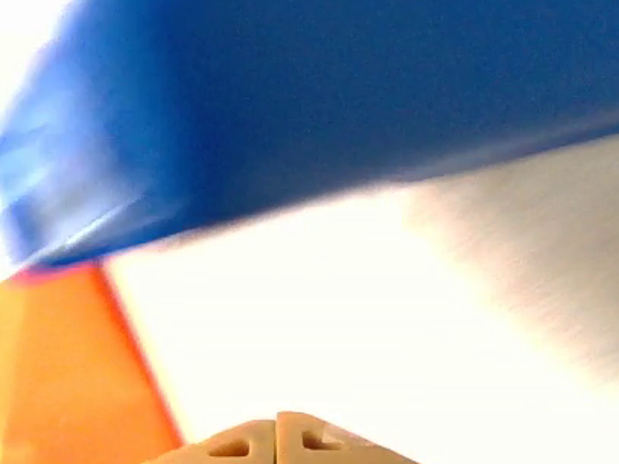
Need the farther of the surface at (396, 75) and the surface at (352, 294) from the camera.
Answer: the surface at (352, 294)
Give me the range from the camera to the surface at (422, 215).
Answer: approximately 107 mm
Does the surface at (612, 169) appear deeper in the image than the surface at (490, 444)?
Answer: no
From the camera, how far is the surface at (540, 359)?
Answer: approximately 98 mm
